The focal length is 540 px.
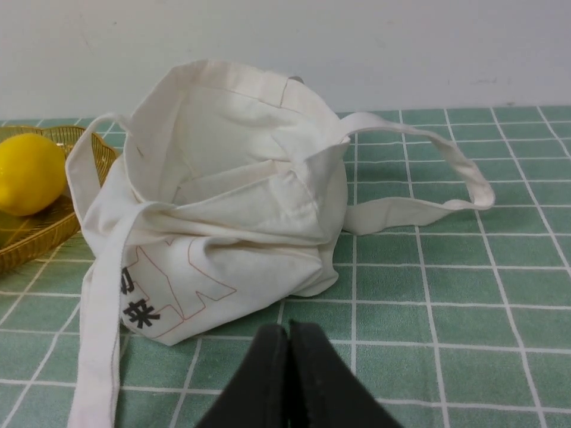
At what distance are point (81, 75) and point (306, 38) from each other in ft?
0.87

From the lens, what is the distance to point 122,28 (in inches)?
23.11

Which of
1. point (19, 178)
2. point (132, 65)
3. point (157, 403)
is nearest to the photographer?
point (157, 403)

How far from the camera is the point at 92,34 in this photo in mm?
593

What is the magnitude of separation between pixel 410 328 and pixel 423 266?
2.39 inches

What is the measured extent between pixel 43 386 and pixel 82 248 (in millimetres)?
131

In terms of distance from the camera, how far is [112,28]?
23.15 inches

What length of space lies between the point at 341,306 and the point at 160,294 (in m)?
0.12

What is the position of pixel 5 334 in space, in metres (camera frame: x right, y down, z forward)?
(-0.176, 0.076, 0.331)

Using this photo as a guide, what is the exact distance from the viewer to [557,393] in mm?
286

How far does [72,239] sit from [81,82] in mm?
285

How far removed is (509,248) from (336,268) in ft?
0.40

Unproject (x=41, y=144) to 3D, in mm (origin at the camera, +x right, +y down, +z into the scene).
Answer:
(-201, -57, 437)

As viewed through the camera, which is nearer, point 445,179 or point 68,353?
point 68,353

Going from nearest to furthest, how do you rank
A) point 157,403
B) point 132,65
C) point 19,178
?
point 157,403 < point 19,178 < point 132,65

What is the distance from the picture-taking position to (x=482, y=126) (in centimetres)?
54.9

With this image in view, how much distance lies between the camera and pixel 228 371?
0.09 meters

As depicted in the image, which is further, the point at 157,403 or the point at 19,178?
the point at 19,178

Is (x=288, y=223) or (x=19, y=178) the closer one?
(x=288, y=223)

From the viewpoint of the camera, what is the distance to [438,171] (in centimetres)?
48.1

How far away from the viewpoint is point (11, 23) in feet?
1.94

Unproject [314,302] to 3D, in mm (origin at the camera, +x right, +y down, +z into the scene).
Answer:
(19, 57, 346)

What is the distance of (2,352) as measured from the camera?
319mm
